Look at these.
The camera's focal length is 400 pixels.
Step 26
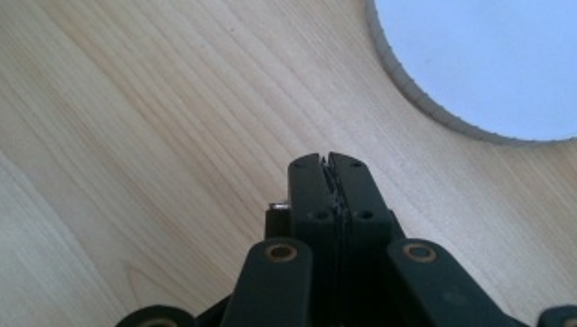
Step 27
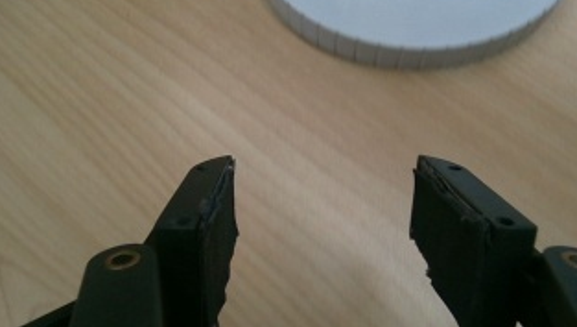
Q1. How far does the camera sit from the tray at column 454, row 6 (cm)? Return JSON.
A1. {"estimate_cm": 18.7}

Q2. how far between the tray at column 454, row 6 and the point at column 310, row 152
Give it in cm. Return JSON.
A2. {"estimate_cm": 9.7}

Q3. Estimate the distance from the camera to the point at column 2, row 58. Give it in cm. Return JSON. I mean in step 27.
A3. {"estimate_cm": 21.5}

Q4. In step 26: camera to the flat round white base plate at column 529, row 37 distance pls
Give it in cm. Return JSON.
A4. {"estimate_cm": 20.7}

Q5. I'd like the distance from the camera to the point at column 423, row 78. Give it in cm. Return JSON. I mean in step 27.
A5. {"estimate_cm": 18.8}

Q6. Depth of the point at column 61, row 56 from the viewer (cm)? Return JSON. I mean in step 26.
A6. {"estimate_cm": 21.6}

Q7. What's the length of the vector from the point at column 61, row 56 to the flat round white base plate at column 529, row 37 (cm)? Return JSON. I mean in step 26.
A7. {"estimate_cm": 24.9}

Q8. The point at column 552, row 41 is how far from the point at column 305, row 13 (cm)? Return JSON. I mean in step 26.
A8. {"estimate_cm": 13.0}

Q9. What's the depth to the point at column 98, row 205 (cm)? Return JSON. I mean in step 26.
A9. {"estimate_cm": 20.9}

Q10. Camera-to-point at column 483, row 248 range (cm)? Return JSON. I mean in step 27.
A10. {"estimate_cm": 7.0}

